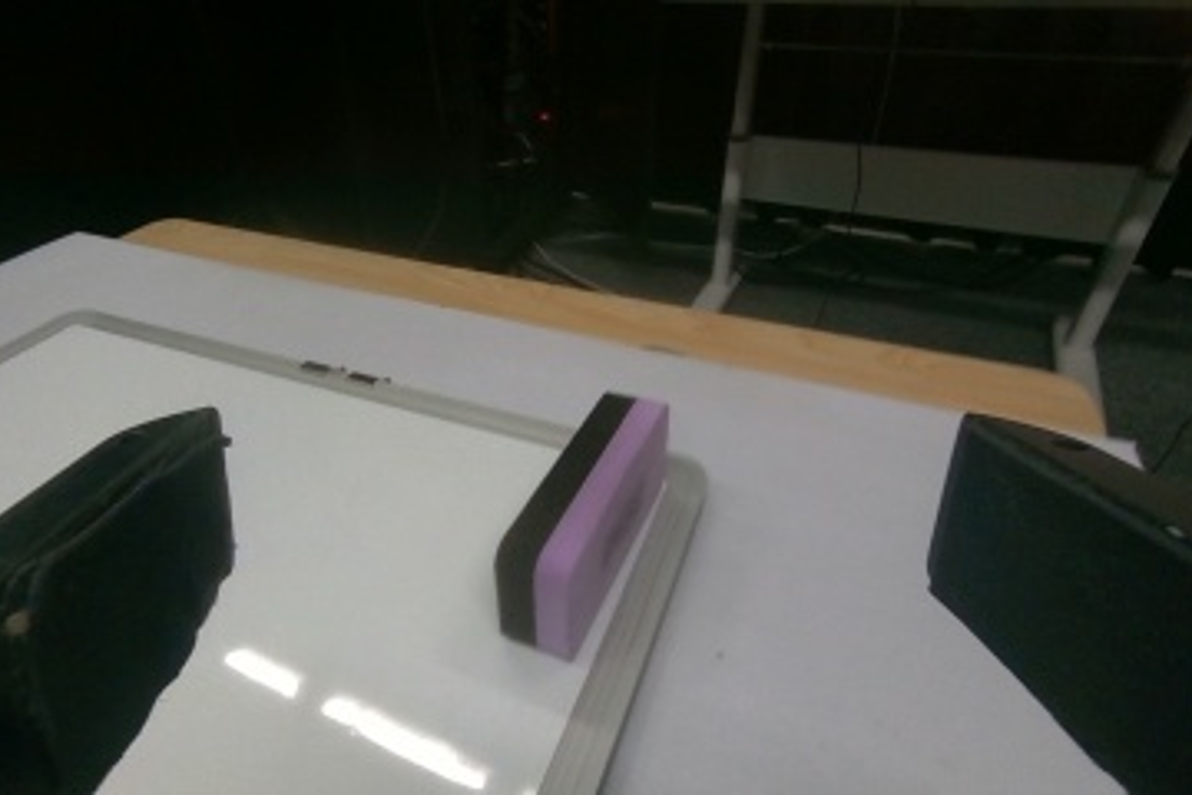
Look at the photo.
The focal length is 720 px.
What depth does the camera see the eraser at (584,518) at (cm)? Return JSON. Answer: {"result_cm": 25.0}
